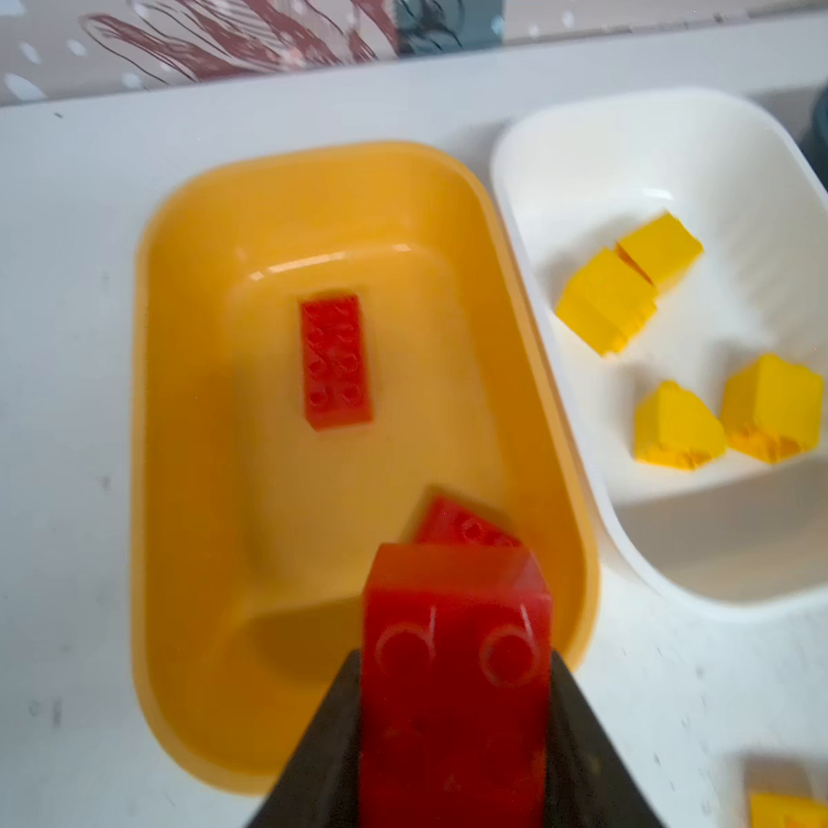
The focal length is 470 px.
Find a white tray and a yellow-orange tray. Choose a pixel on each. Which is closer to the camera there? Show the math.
White tray: at (744, 215), depth: about 27.1 cm
Yellow-orange tray: at (190, 465), depth: about 20.3 cm
Comparison: 20.3 < 27.1
Closer: yellow-orange tray
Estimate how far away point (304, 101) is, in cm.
33.1
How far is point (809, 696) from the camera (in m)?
0.215
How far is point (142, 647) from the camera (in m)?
0.152
